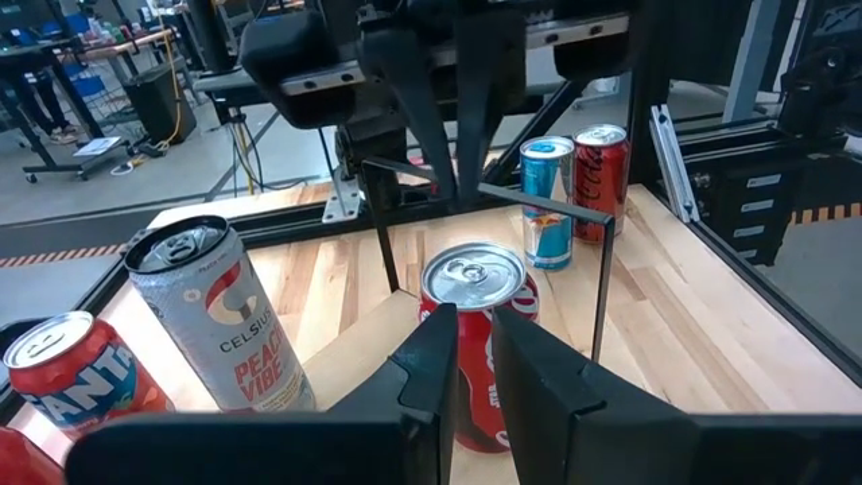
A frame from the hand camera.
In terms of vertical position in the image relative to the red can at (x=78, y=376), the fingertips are further up.
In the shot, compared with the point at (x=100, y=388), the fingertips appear higher.
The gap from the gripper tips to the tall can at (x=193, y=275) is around 6.8 inches.
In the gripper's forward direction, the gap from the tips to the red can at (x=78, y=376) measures 6.2 inches.
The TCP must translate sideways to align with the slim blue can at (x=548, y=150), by 3.9 inches to the right.
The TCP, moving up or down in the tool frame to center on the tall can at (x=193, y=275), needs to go 1.3 inches down.
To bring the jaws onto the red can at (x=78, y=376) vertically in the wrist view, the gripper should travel 5.3 inches down.
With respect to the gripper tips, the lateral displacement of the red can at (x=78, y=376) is 10.3 inches to the left.
